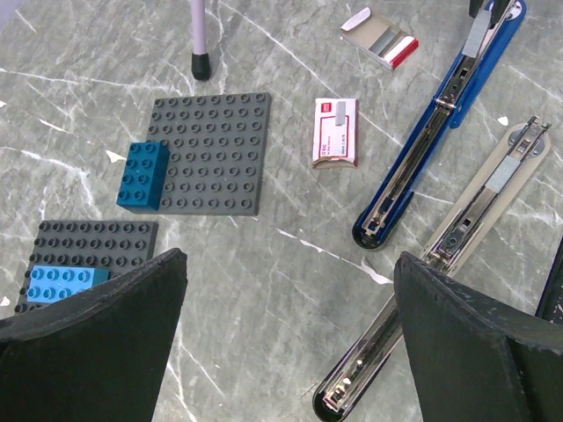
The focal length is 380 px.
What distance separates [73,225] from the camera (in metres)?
0.38

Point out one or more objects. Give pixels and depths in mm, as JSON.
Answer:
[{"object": "beige stapler", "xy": [460, 236], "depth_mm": 277}, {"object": "blue stapler", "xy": [440, 132], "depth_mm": 309}]

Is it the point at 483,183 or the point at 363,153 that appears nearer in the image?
the point at 483,183

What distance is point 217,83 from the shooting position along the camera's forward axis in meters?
0.41

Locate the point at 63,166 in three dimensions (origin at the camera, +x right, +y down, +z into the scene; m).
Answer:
(-0.238, -0.049, 0.429)

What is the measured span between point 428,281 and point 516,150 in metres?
0.24

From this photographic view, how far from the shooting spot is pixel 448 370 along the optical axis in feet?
0.30

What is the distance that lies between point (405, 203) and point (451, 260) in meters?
0.06

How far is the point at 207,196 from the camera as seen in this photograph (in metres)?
0.36

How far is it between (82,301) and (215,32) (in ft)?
1.35

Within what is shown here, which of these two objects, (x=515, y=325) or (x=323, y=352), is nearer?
(x=515, y=325)

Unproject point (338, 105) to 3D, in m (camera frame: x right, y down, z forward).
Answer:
(0.053, -0.099, 0.352)

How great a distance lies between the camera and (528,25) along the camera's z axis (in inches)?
13.59

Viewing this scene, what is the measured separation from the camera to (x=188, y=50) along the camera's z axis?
1.443 feet

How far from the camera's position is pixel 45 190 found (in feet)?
1.39

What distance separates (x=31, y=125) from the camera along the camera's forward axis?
0.46 m

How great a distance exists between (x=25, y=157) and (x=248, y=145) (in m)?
0.27

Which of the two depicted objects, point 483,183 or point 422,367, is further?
point 483,183
